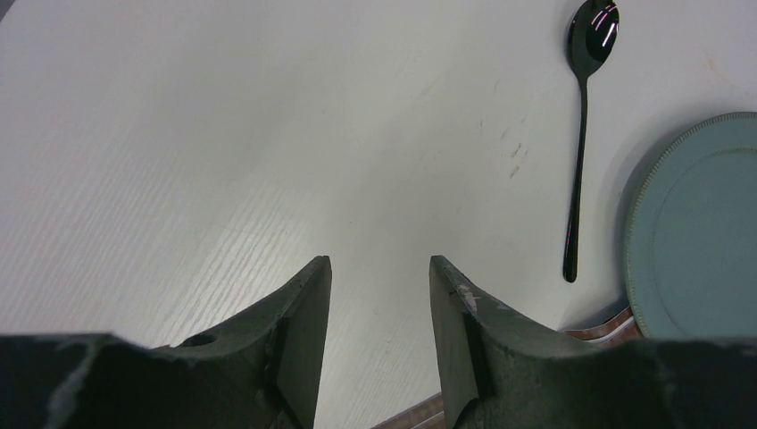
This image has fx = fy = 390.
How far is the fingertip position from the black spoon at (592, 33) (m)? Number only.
0.251
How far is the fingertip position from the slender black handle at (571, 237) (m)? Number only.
0.201
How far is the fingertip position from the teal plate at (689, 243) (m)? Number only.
0.286
